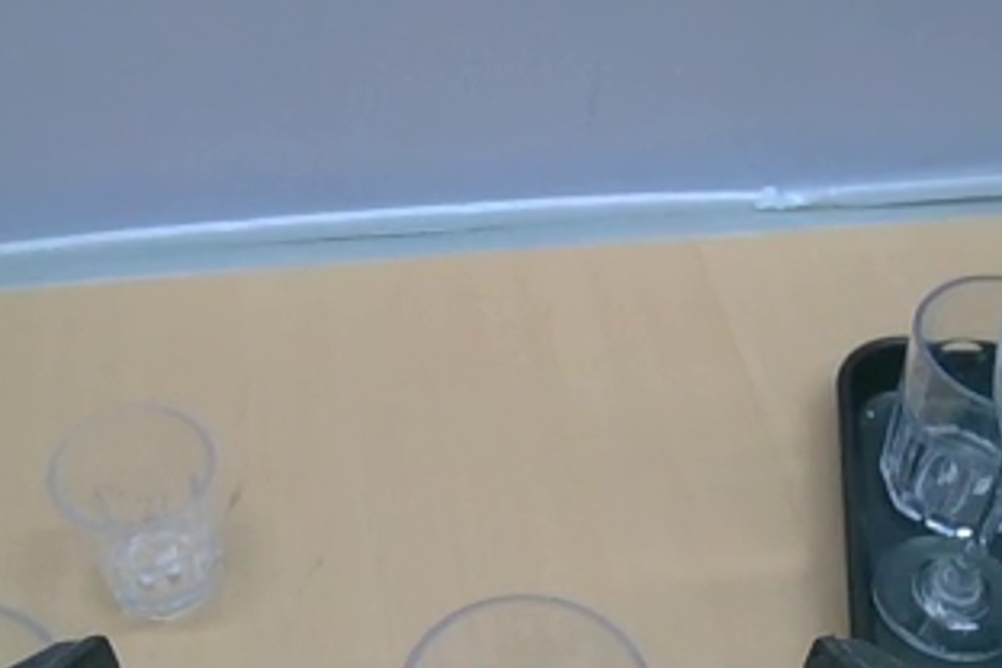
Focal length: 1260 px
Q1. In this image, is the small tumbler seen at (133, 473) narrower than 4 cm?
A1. no

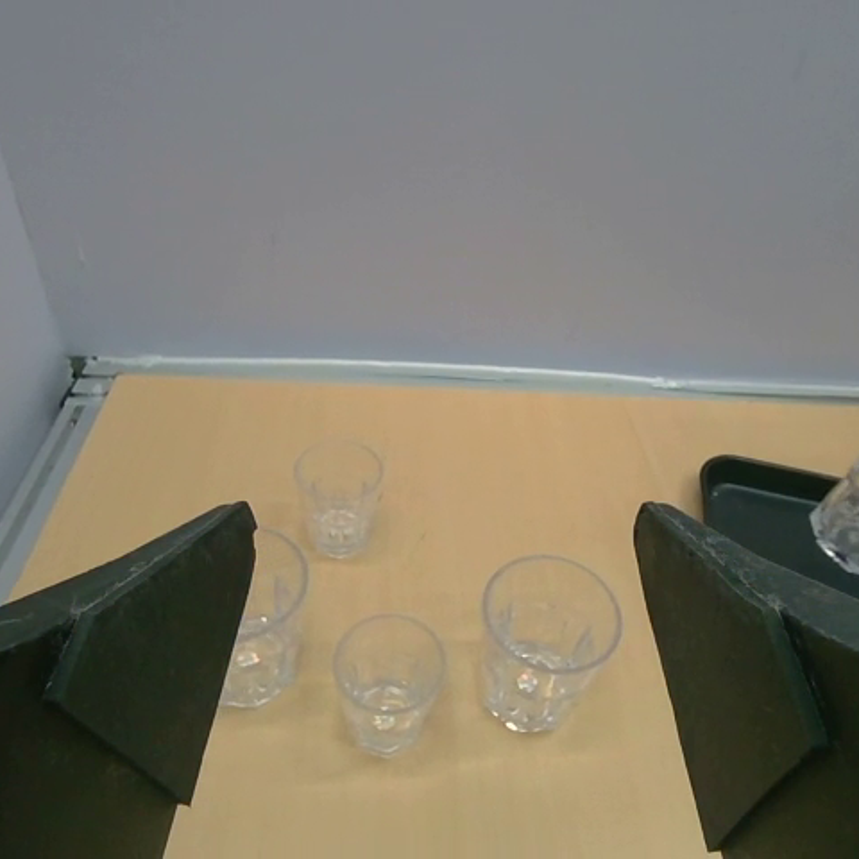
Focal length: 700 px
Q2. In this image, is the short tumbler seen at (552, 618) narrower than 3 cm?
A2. no

